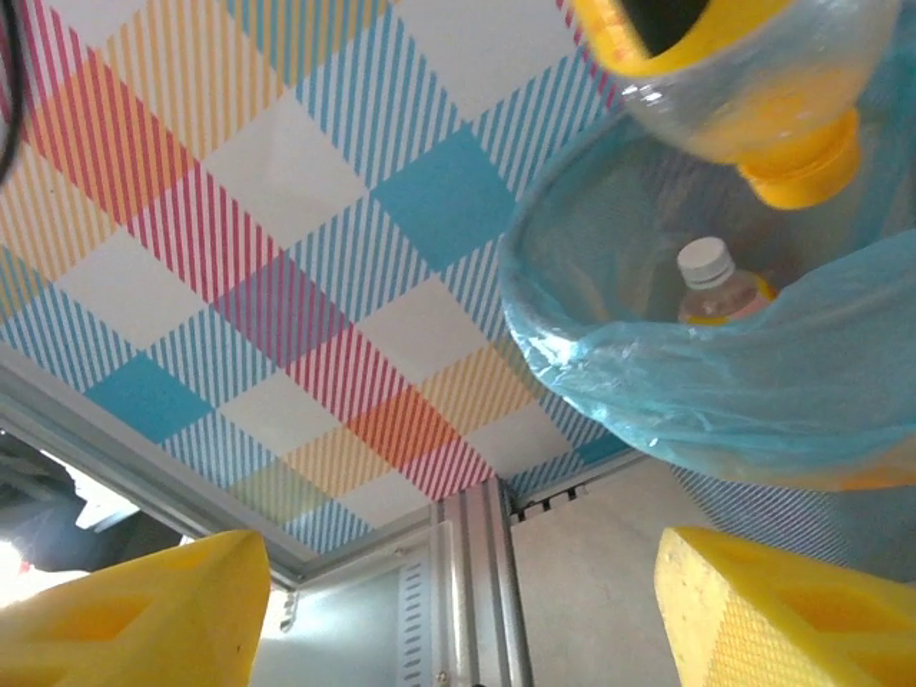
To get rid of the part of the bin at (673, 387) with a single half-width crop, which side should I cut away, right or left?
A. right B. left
A. right
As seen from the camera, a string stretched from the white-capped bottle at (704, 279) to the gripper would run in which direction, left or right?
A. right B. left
B. left
